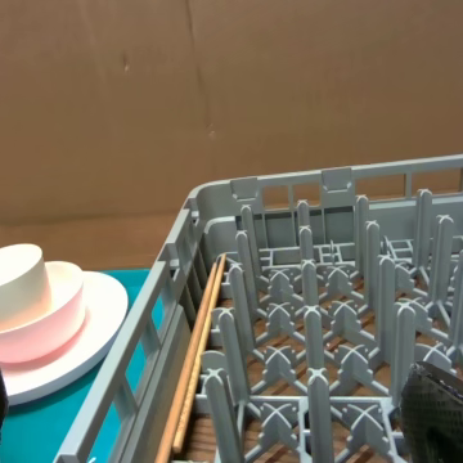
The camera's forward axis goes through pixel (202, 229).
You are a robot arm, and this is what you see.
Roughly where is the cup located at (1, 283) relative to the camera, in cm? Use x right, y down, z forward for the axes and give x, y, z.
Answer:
-17.0, 4.6, 35.3
